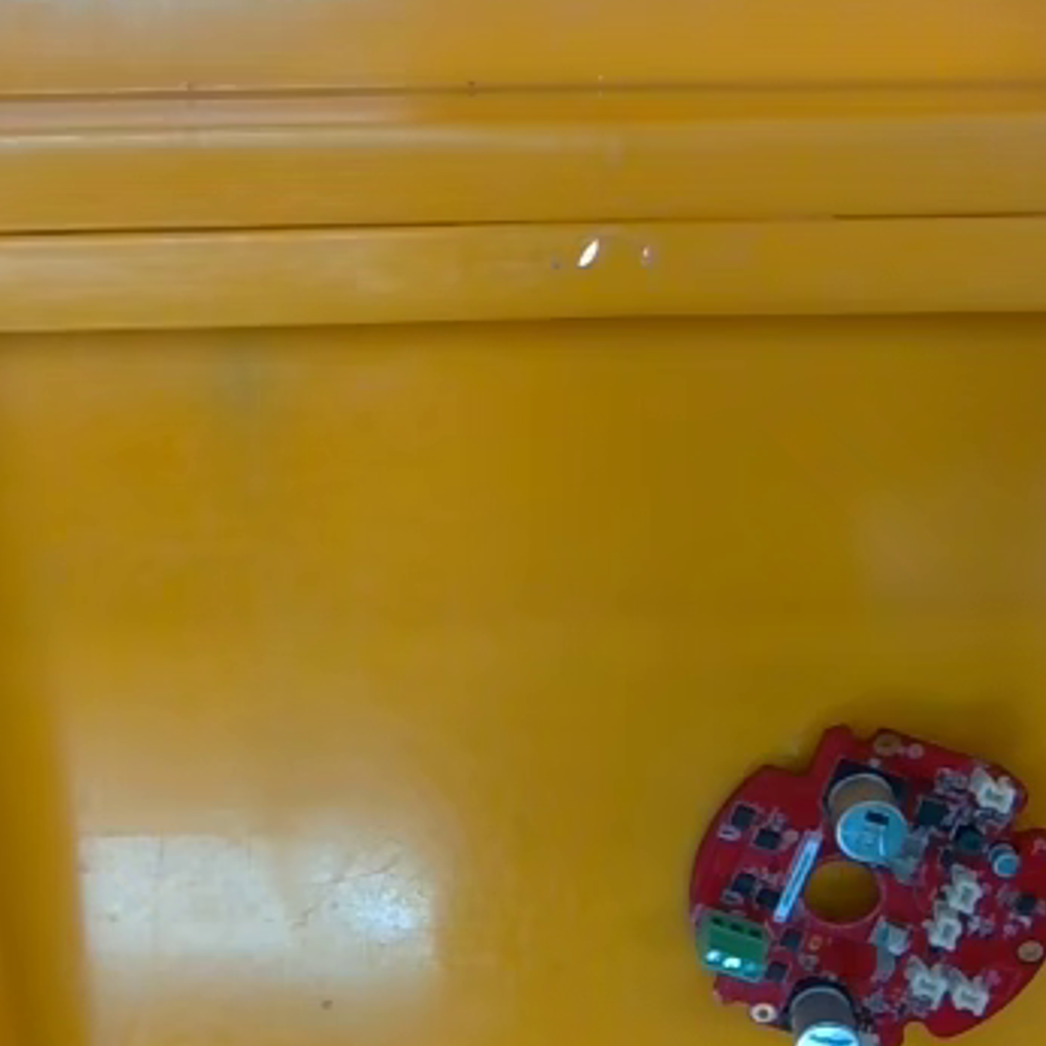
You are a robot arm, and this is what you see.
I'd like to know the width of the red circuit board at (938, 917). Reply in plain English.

About 8.9 centimeters.

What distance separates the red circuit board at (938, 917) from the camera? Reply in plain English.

I'd estimate 29.4 centimeters.

